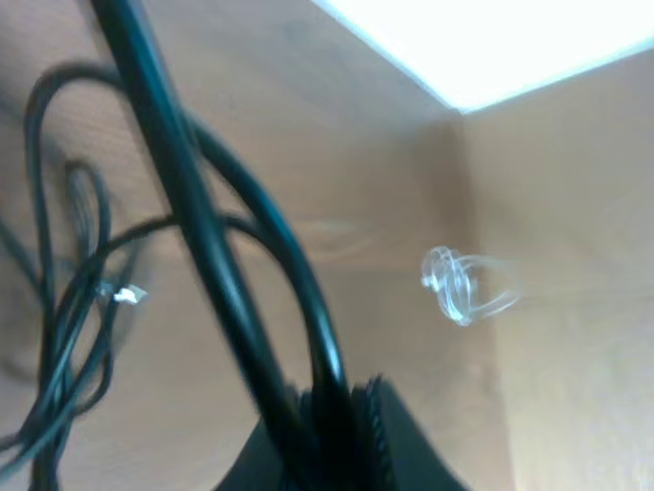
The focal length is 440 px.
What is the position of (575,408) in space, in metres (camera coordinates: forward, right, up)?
(0.773, 0.440, -0.289)

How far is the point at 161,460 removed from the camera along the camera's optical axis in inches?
11.47

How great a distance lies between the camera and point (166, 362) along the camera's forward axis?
0.307 metres

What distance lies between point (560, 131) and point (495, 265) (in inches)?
10.94

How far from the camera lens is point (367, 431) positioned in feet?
0.223

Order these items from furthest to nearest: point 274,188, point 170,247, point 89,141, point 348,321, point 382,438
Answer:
1. point 348,321
2. point 274,188
3. point 170,247
4. point 89,141
5. point 382,438

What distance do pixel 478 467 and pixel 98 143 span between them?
2.337ft

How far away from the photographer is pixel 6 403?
0.230 meters

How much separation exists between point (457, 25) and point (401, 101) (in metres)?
0.138

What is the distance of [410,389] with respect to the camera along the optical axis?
573mm

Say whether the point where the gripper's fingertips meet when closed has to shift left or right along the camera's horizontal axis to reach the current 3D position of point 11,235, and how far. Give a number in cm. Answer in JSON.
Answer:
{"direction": "left", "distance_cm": 17.5}

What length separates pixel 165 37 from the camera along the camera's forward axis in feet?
1.159

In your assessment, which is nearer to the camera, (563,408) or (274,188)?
(274,188)

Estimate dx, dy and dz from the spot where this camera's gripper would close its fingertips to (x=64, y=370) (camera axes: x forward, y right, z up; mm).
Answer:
(152, -147, -36)

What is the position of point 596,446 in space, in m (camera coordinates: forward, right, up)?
(0.750, 0.463, -0.347)

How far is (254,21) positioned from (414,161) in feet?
1.159

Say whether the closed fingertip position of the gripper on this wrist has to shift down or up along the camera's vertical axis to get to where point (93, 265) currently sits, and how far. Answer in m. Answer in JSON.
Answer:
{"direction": "up", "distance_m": 0.022}

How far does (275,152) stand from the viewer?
0.440 meters

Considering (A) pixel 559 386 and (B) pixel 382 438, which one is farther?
(A) pixel 559 386

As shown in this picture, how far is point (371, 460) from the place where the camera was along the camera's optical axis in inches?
2.42

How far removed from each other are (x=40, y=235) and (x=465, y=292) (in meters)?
0.680

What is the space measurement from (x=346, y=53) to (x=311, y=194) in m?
0.240

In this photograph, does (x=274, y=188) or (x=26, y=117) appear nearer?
(x=26, y=117)

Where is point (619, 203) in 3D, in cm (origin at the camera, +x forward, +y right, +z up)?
(75.4, 50.5, 7.2)

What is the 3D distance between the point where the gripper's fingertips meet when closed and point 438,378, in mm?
597

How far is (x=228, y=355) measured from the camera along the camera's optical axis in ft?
1.148

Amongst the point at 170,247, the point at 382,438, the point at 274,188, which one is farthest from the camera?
the point at 274,188
